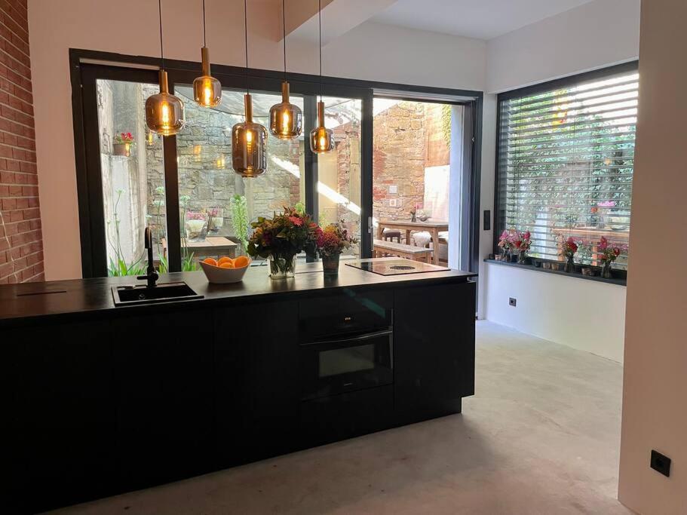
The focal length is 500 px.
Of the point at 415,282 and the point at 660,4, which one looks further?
the point at 415,282

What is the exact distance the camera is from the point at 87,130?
3.67 metres

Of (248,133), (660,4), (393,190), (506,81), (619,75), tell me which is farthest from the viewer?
(393,190)

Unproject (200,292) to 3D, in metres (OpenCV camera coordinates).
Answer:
(-0.74, 0.18, 2.60)

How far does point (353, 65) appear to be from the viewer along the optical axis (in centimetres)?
457

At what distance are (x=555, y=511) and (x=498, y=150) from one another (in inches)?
158

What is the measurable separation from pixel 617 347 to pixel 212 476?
11.3 ft

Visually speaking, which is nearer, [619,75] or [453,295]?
[453,295]

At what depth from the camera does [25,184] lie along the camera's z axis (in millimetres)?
3301

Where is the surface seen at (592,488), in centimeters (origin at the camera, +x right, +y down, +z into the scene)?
(120, 112, 242)

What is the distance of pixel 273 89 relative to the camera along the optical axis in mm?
4223

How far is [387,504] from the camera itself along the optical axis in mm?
2301

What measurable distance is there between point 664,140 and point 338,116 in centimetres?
311

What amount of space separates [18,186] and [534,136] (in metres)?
4.45

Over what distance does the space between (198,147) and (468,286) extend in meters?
2.43

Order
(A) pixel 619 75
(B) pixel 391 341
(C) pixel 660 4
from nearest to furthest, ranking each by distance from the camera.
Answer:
(C) pixel 660 4
(B) pixel 391 341
(A) pixel 619 75

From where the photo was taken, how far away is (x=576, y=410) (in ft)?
10.8

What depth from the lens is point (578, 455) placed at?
2.73 meters

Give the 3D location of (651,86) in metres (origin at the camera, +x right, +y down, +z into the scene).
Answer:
(1.27, -0.71, 2.06)

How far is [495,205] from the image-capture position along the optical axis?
5.53 m

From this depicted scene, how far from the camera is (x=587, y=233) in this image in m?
4.53

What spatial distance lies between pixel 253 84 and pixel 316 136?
1517mm

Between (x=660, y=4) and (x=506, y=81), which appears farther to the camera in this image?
(x=506, y=81)
